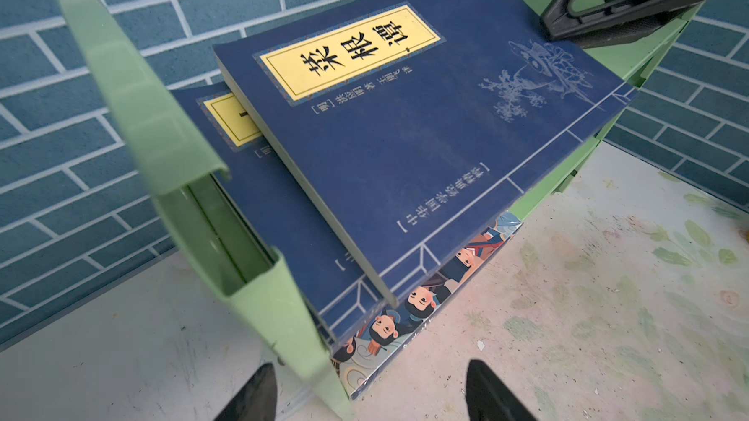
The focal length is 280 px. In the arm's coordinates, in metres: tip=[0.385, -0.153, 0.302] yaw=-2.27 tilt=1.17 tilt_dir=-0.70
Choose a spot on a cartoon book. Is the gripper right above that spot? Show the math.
Cartoon book: pixel (379, 328)
Going straight down, the gripper lands: below the picture
Offset right in the picture ≈ 0.010 m
Offset up in the picture ≈ 0.062 m
Picture right, in the arm's axes = (cos(yaw), sin(yaw)) = (cos(-2.27), sin(-2.27)) = (-0.644, -0.765)
Picture up, in the arm's axes = (-sin(yaw), cos(yaw)) = (0.765, -0.644)
Move = offset right × picture right + offset up × picture up = 0.010 × (-0.644, -0.765) + 0.062 × (0.765, -0.644) = (0.041, -0.048) m
Goal = tip + move = (0.385, -0.153) + (0.041, -0.048) = (0.426, -0.201) m
Length of the move = √(0.041² + (-0.048)²) = 0.063 m
Lined up (within 0.02 m)? 0.063 ≥ 0.02, so no
